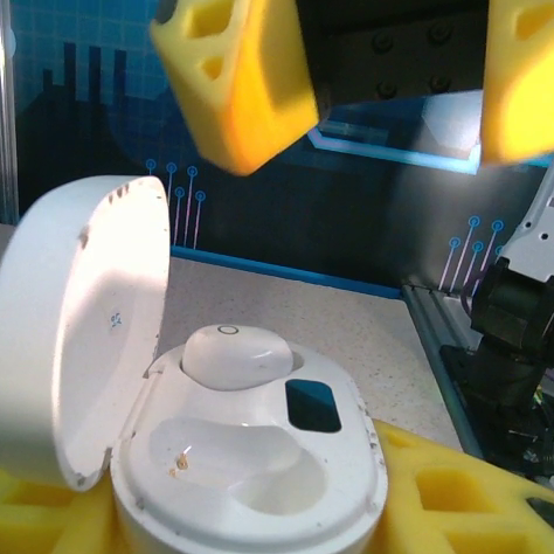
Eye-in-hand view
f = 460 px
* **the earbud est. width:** 0.020 m
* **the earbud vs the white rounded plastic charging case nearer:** The white rounded plastic charging case
